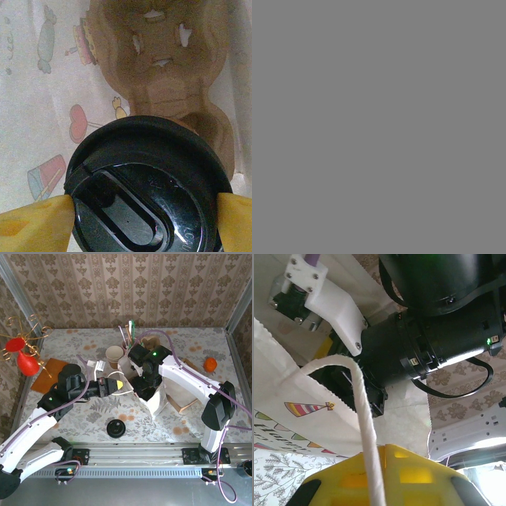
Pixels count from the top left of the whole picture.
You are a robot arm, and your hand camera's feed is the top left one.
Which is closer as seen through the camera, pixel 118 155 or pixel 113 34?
pixel 118 155

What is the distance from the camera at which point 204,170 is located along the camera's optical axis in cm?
8.9

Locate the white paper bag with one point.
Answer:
[20,79]

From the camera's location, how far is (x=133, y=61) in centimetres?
14.2

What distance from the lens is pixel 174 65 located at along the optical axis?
0.134 meters

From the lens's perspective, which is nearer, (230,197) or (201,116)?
(230,197)

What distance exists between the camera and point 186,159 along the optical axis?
0.087m

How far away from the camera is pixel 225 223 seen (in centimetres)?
8.2

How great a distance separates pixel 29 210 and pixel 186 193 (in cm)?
6.0

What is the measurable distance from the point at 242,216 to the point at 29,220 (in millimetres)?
73

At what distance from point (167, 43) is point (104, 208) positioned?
10.8 cm

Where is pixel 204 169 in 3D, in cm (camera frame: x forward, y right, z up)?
(8.9, 3.5, -1.9)

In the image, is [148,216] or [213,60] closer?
[148,216]

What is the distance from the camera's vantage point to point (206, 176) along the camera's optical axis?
0.287 feet

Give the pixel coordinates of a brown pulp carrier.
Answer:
[161,68]

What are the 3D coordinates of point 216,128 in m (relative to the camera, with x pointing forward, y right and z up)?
(0.132, 0.060, -0.002)

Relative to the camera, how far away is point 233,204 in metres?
0.076

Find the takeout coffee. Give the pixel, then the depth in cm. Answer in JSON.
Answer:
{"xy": [146, 178], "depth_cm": 8.5}

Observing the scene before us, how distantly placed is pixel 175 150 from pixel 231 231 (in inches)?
1.51

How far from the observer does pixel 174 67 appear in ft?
0.437
